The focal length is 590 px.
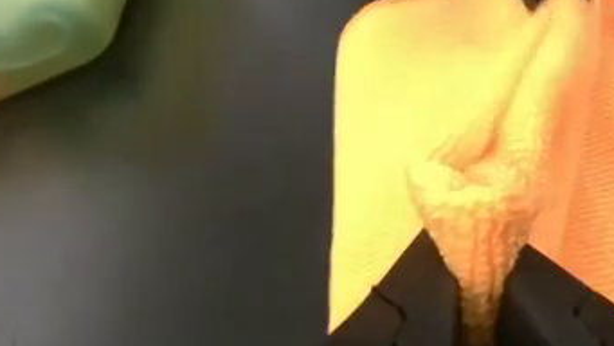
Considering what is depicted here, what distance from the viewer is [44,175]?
0.295 metres

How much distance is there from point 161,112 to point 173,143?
0.026 metres

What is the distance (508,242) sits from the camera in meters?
0.082

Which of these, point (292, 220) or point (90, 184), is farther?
point (90, 184)

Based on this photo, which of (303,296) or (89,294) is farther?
(89,294)

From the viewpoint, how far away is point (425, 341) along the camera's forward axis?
0.203 feet

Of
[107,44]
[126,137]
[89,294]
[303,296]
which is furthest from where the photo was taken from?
[107,44]

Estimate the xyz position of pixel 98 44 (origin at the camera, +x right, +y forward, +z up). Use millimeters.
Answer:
(-111, 338, 70)

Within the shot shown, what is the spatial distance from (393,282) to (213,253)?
0.463 feet

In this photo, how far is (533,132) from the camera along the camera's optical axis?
105 mm

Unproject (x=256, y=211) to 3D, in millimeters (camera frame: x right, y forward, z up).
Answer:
(-17, 213, -13)

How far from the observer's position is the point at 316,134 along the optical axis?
0.726 feet

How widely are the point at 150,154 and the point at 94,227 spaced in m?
0.037

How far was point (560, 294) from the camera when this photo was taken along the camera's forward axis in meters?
0.070

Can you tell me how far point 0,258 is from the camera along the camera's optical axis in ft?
0.890

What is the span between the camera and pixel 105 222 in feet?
0.827

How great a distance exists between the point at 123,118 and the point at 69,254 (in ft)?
0.238

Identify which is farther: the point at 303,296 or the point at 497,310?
the point at 303,296

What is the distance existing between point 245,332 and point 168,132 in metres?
0.114

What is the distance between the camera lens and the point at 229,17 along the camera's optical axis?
30.3 cm

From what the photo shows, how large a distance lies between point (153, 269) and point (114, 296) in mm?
17

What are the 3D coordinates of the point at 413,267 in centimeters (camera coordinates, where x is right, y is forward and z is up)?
(1.5, 8.2, -1.3)

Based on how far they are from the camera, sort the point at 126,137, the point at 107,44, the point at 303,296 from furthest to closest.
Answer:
1. the point at 107,44
2. the point at 126,137
3. the point at 303,296
